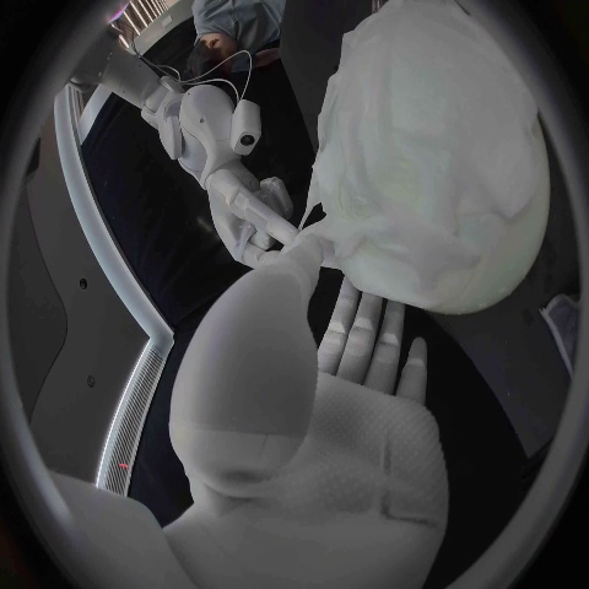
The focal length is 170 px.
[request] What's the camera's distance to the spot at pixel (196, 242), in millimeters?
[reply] 1038 millimeters
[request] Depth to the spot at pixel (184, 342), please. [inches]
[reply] 47.5 inches
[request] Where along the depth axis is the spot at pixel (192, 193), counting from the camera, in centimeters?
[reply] 88.1 centimeters
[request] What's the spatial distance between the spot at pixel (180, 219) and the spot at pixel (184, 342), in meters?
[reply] 0.805 meters
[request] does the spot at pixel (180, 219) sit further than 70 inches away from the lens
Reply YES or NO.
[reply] NO
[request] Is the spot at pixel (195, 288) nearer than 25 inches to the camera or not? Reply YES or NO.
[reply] NO
